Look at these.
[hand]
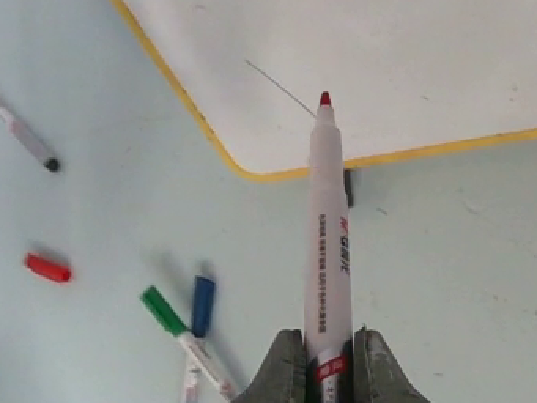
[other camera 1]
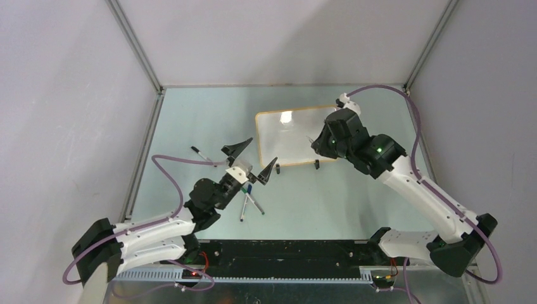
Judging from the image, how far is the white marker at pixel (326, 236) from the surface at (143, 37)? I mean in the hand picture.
~9.8 inches
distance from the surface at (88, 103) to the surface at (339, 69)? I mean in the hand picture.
~9.7 inches
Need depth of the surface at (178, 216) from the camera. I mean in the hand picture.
~19.2 inches
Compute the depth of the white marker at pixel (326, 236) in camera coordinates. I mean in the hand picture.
~6.1 inches
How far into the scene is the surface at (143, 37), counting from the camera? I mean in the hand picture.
~14.6 inches
